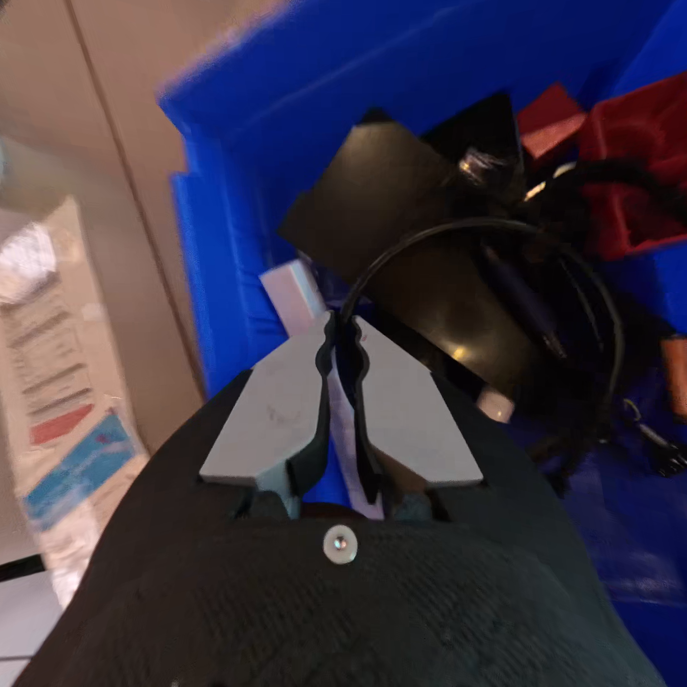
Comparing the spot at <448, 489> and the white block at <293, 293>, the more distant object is the white block at <293, 293>.
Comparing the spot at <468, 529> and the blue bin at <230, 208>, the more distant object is the blue bin at <230, 208>.
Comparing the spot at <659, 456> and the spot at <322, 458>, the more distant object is the spot at <659, 456>.
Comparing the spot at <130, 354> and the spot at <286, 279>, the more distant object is the spot at <130, 354>.
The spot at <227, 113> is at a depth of 12.5 cm.
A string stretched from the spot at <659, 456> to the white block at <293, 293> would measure 19.5 cm.
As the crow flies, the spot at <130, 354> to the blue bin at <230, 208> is 21.4 cm.
